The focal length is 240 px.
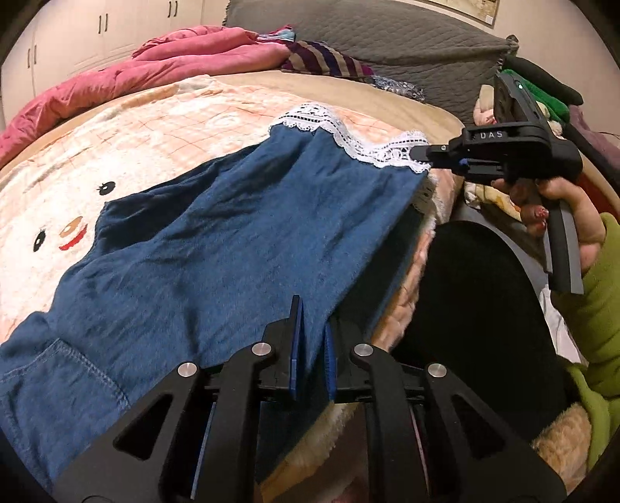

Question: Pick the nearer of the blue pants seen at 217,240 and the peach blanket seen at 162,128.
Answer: the blue pants

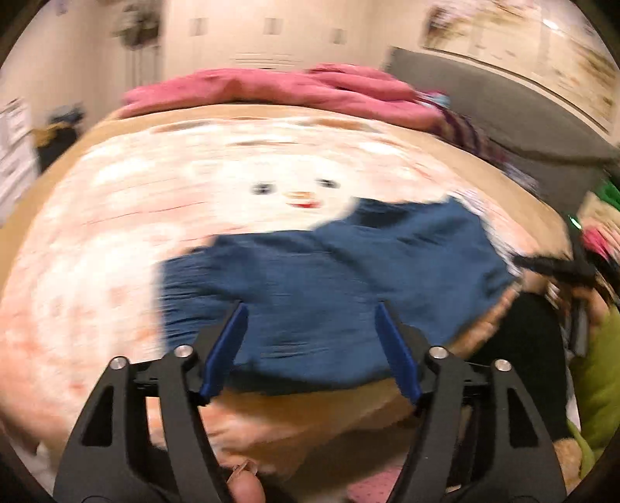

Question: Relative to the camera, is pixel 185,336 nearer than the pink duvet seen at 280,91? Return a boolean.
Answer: true

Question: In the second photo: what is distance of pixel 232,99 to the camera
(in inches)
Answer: approx. 35.3 inches

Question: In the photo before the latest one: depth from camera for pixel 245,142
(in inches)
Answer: approx. 11.6 inches

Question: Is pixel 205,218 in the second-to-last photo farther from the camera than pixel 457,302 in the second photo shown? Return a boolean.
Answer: false

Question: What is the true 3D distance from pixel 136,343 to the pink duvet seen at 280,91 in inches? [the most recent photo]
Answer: approx. 42.2 inches

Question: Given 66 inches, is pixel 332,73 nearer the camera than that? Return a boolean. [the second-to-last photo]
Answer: true

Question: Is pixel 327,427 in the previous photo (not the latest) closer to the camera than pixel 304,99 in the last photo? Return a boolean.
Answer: true

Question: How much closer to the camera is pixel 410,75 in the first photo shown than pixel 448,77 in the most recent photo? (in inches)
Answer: 11.9 inches

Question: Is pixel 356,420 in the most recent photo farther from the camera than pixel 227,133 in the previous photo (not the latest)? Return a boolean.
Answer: false

